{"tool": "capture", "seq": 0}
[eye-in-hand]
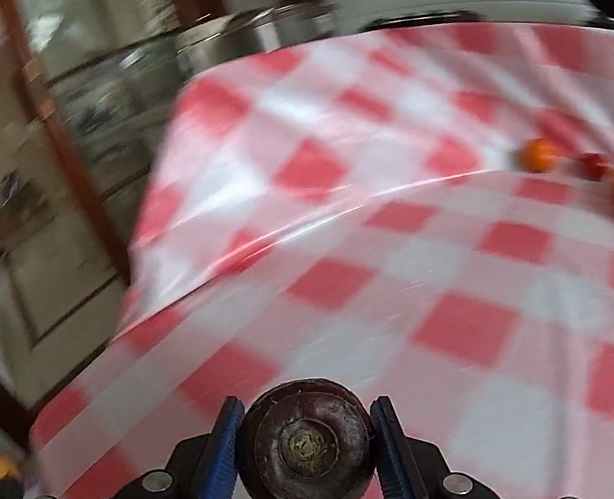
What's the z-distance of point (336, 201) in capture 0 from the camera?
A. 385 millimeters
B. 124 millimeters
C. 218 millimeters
A
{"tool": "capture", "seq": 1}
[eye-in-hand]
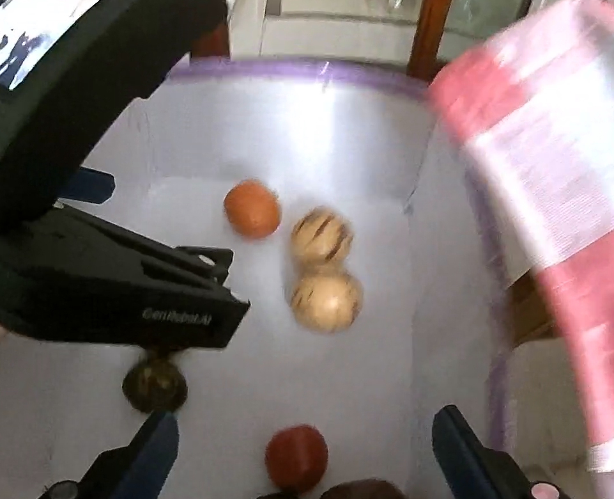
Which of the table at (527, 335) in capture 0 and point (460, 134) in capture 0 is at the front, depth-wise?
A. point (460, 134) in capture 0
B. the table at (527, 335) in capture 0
B
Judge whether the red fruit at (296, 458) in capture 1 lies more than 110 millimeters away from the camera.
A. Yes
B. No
A
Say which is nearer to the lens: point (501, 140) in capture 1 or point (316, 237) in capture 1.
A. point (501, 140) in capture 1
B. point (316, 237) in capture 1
A
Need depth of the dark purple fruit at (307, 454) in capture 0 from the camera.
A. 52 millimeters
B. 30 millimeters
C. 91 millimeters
C
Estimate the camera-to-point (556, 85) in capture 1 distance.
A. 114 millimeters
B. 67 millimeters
A
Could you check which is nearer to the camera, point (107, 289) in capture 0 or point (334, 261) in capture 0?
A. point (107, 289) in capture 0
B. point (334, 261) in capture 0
B
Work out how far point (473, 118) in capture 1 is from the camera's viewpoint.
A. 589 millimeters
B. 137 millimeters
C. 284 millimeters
B
